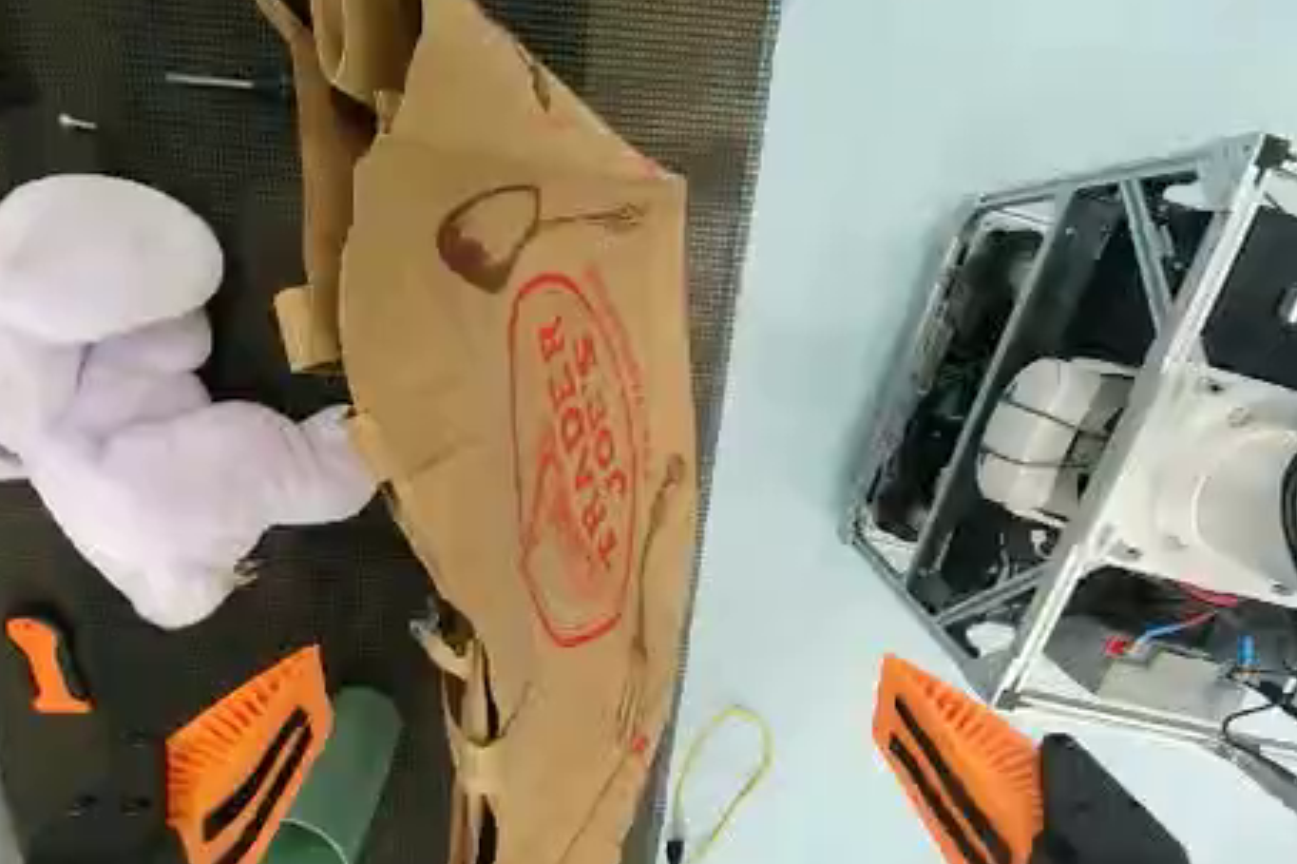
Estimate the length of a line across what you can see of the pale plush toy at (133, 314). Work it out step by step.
Real size ≈ 18.1 cm
Opposite edges: (32, 484), (193, 215)
Size in pixels = √((193 - 32)² + (484 - 215)²) = 313 px
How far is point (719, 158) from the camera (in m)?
0.454
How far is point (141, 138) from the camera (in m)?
0.451
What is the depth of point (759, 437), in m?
1.167
